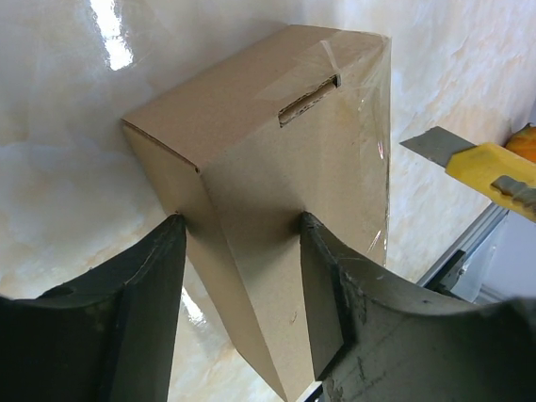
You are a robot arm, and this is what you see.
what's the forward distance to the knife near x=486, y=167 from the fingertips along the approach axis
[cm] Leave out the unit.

1.7

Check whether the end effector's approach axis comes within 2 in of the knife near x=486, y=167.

No

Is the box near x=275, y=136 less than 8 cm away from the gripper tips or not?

Yes

